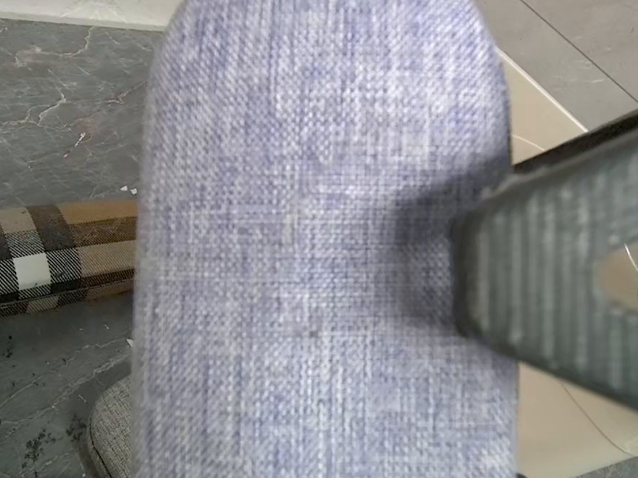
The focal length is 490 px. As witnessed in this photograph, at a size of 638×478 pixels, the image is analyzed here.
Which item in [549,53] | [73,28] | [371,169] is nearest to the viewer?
[371,169]

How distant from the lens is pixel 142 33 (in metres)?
0.531

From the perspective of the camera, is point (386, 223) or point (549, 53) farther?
point (549, 53)

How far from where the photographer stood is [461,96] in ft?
0.234

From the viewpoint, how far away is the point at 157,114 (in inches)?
3.05

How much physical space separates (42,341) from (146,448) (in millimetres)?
256

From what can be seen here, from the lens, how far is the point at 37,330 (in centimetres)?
29.3

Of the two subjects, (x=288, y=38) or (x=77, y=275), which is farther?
(x=77, y=275)

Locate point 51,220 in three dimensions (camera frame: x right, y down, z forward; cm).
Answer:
(-16.4, -1.0, 30.2)

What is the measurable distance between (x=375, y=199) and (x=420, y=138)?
11 mm

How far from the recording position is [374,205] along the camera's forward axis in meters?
0.071

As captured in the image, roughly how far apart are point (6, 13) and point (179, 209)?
49.9 centimetres

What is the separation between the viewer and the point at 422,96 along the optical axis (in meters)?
0.071

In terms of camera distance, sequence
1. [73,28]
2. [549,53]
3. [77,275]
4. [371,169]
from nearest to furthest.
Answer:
[371,169] → [77,275] → [73,28] → [549,53]

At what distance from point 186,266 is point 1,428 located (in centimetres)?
24.8

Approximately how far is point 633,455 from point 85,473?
0.290 meters

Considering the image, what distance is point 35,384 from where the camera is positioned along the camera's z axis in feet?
0.903

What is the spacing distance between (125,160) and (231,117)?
372 millimetres

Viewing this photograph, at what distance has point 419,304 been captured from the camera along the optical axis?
2.84 inches

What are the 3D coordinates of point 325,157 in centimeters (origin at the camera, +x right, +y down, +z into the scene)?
(0.1, -1.1, 7.0)

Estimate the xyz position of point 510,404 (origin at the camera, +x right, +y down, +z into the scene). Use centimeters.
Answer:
(3.0, 2.4, 7.5)

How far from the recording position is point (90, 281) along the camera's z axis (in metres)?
0.300

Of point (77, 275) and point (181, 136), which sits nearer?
point (181, 136)
